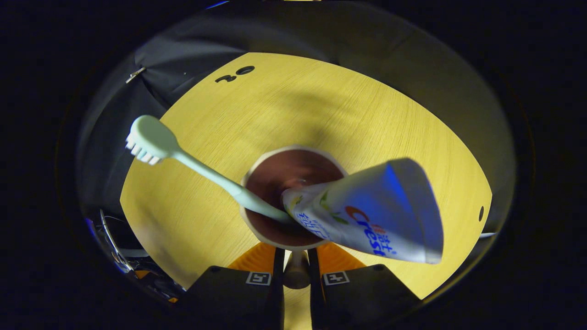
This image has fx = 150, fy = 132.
Q1. Please tell me the depth of the surface at [319, 134] as seen from the camera. Round it.
A1. 23 cm.

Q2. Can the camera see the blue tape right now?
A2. No.

Q3. Estimate the camera's range to the cup at [269, 177]. Round it.
A3. 12 cm.

